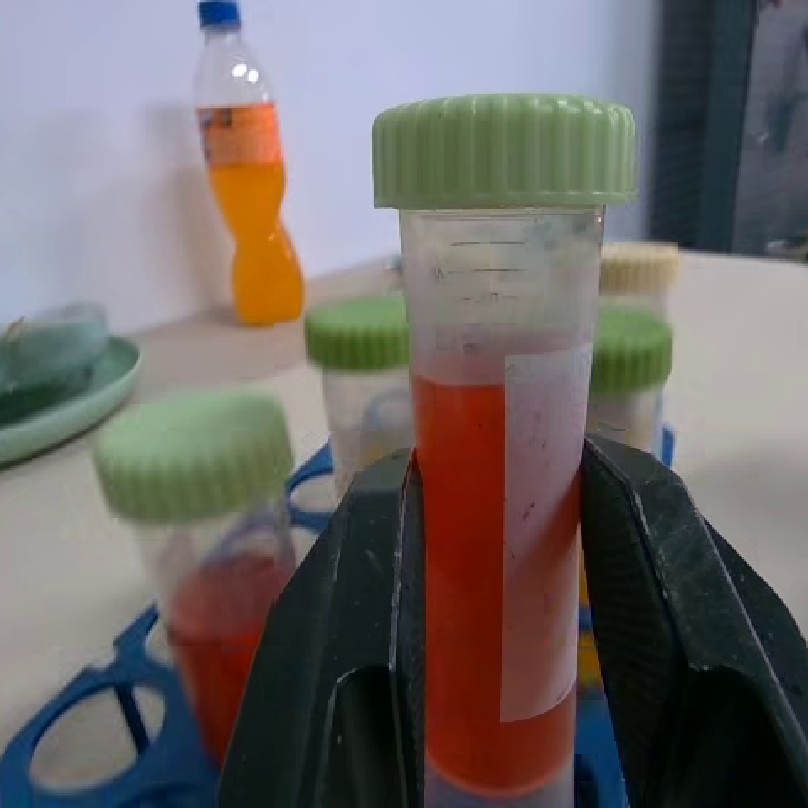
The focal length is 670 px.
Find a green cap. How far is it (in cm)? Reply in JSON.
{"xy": [527, 150], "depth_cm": 7.4}
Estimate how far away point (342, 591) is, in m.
0.065
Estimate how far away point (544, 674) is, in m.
0.097
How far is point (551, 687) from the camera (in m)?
0.099
